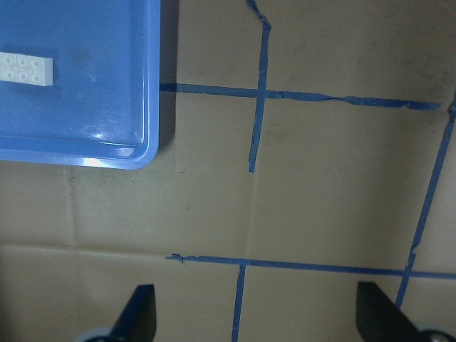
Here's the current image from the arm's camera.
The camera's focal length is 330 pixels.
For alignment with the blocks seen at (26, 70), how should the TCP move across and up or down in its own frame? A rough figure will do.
25 centimeters left, 15 centimeters up.

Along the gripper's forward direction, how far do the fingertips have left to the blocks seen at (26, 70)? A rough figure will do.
24 centimeters.

